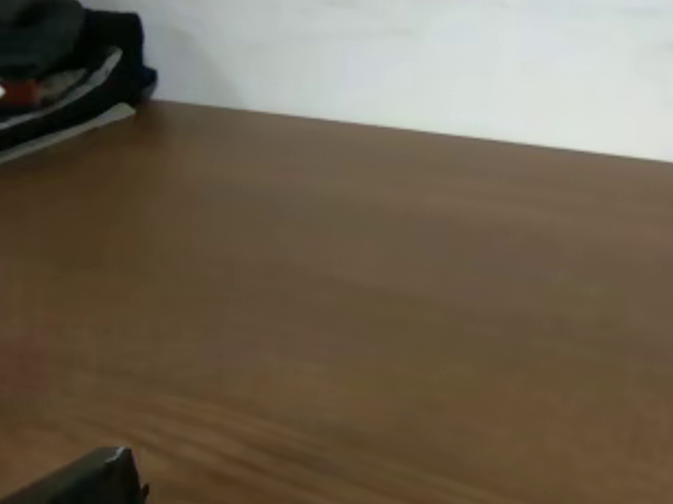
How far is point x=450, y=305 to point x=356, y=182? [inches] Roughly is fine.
8 inches
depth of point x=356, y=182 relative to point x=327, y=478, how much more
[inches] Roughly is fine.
11 inches
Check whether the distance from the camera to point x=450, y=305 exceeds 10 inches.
yes
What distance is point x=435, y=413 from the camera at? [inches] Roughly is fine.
14 inches
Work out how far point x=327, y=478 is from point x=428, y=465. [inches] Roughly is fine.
2 inches
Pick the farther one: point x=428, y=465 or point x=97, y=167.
point x=97, y=167
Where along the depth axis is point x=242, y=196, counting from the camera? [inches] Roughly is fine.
24 inches
